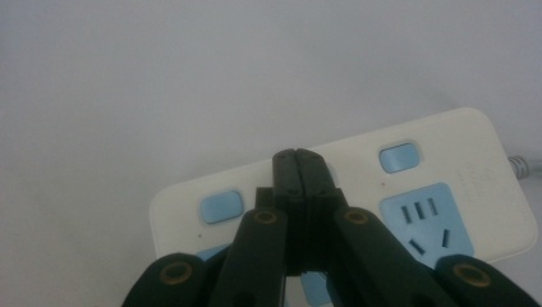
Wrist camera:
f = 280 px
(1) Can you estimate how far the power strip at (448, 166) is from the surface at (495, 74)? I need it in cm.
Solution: 9.2 centimeters.
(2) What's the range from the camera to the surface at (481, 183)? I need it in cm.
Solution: 12.6 centimeters.
